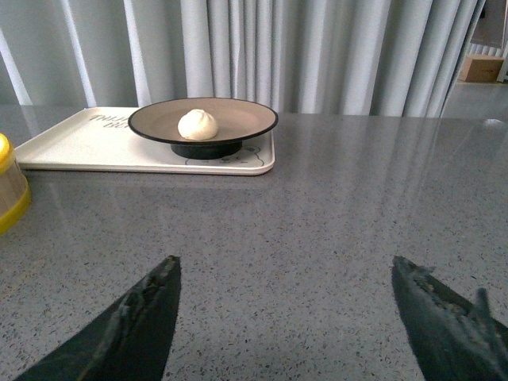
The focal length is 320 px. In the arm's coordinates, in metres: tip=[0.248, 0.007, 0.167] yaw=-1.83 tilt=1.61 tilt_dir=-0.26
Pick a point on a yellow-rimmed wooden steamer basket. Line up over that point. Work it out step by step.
Yellow-rimmed wooden steamer basket: pixel (14, 190)
Spot straight below the gripper: below the picture
Offset right in the picture ≈ -0.261 m
Offset up in the picture ≈ 0.214 m
Picture right, in the arm's axes = (cos(yaw), sin(yaw)) = (cos(-1.83), sin(-1.83)) = (-0.256, -0.967)
Picture up, in the arm's axes = (-sin(yaw), cos(yaw)) = (0.967, -0.256)
Move = offset right × picture right + offset up × picture up = -0.261 × (-0.256, -0.967) + 0.214 × (0.967, -0.256) = (0.274, 0.198) m
Goal = tip + move = (0.248, 0.007) + (0.274, 0.198) = (0.522, 0.205) m
Distance to move = √(0.274² + 0.198²) = 0.338 m
Lined up before the move (within 0.02 m)? 0.338 ≥ 0.02, so no
